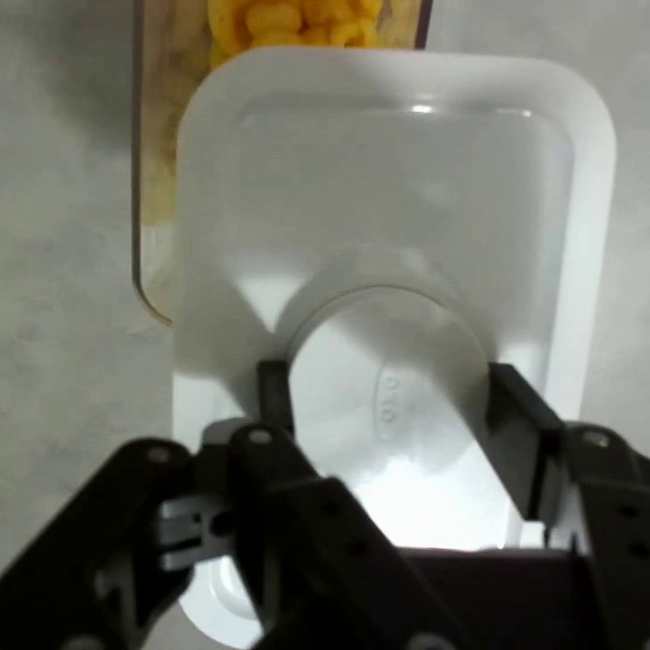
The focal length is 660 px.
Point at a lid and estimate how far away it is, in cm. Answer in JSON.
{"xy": [396, 172], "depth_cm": 16.1}
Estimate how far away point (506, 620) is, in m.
0.084
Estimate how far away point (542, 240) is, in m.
0.166
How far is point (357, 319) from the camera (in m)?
0.160
